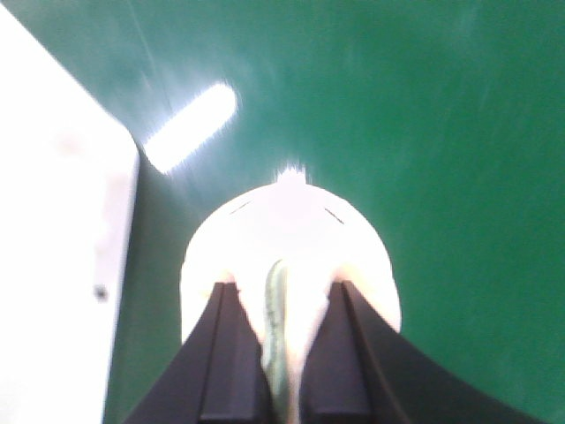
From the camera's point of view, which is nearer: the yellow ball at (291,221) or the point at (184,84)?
the yellow ball at (291,221)
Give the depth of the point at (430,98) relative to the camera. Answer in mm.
~281 millimetres
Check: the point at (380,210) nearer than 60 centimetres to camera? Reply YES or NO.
YES
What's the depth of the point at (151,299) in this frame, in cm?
~26.0 centimetres
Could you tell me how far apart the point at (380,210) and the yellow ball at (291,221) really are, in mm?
~153 millimetres
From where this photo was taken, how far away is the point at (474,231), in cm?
~25.1 centimetres
